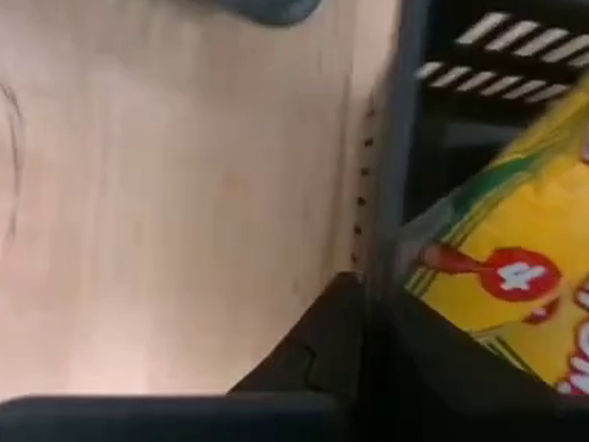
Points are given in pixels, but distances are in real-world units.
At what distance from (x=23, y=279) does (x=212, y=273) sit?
4.3cm

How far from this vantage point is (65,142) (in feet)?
0.384

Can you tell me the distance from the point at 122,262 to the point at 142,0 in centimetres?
6.2

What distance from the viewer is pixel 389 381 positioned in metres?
0.081

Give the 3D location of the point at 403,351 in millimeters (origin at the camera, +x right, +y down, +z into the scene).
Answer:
(16, 19, 73)

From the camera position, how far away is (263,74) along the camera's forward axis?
12.4cm

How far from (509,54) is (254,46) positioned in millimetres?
60

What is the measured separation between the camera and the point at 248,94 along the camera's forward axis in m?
0.124

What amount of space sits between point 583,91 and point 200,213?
87mm

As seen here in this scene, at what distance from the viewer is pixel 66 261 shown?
12.0 cm

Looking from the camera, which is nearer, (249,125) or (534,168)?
(534,168)

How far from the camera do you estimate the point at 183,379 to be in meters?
0.128

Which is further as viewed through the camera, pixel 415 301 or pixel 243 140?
pixel 243 140

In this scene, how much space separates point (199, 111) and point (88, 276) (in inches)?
1.85

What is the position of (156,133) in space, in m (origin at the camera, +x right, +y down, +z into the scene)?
(-0.033, -0.021, 0.120)

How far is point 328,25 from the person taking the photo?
126mm

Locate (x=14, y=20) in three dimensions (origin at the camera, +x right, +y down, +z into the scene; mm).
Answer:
(-62, -44, 112)

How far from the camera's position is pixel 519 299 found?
92 millimetres

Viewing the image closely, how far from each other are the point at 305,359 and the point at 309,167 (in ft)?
0.227

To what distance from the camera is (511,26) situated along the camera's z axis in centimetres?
9.1

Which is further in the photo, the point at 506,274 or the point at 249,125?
the point at 249,125
